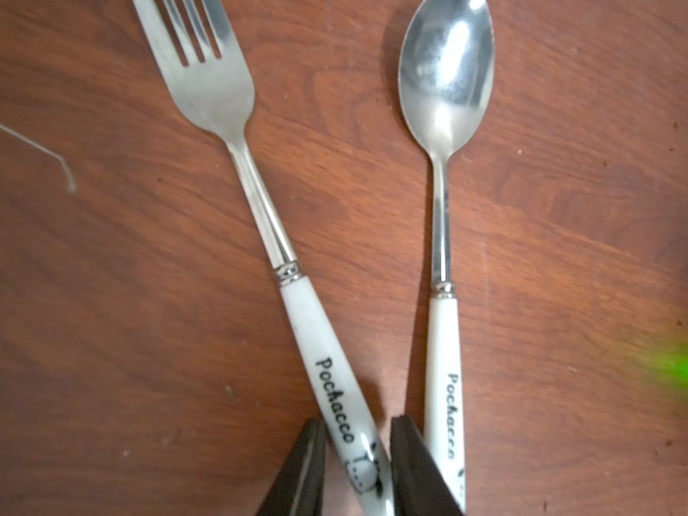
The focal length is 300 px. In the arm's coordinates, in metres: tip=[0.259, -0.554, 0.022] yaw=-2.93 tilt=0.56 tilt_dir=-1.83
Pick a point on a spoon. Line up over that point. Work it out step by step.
Spoon: at (449, 45)
Spot straight below the gripper: (362, 423)
Error right in the image: about 0.029 m
Error up in the image: about 0.116 m
Image right, in the arm's axes = (cos(yaw), sin(yaw)) = (cos(-2.93), sin(-2.93)) = (-0.978, -0.210)
Image up, in the arm's axes = (-sin(yaw), cos(yaw)) = (0.210, -0.978)
Move = error right * image right + error up * image up = 0.029 * (-0.978, -0.210) + 0.116 * (0.210, -0.978) = (-0.004, -0.120) m
Target = tip + move = (0.259, -0.554) + (-0.004, -0.120) = (0.255, -0.674) m
Length of the move = sqrt((-0.004)^2 + (-0.120)^2) = 0.120 m
Lined up already (within 0.02 m)? 0.120 >= 0.02, so no
